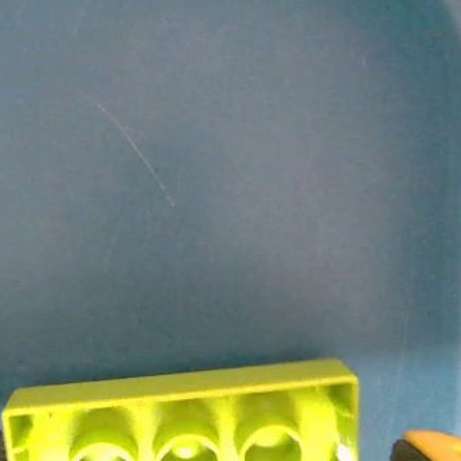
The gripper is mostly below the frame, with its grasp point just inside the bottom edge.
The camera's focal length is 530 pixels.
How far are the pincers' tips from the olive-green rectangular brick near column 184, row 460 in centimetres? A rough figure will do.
Approximately 1 centimetre
